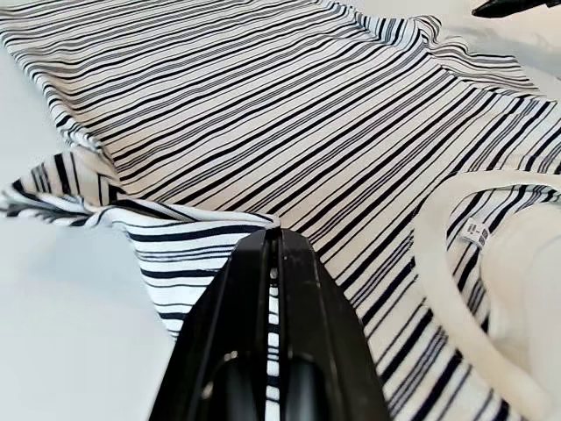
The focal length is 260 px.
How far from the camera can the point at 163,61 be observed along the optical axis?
25.4 cm

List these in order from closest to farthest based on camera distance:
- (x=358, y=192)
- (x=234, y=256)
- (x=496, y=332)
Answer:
(x=234, y=256) < (x=496, y=332) < (x=358, y=192)

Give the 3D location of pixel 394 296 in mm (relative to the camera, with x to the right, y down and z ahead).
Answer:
(64, 41, 152)

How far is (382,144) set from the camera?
22.3cm

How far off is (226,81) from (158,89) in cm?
6.1

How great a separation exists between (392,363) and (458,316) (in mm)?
44

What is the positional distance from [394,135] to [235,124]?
0.136 m

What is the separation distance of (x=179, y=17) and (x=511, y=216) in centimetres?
37.7

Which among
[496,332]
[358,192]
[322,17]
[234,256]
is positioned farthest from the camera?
[322,17]

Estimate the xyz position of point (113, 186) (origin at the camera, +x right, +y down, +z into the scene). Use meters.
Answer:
(-0.094, -0.021, 0.148)

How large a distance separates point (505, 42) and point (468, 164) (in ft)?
0.853

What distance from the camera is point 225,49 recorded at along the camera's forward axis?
278mm

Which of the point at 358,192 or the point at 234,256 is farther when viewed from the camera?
the point at 358,192

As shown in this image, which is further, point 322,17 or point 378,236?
point 322,17

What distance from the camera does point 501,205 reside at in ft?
0.597

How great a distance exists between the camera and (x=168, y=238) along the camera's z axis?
119 millimetres

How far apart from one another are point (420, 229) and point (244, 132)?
150 millimetres

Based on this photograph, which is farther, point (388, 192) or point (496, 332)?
point (388, 192)

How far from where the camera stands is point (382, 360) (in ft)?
0.435

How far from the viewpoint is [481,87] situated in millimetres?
284

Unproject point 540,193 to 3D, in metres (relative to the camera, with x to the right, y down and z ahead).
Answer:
(0.185, -0.023, 0.190)

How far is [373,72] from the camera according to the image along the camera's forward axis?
282 mm

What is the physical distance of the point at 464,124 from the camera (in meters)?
0.247
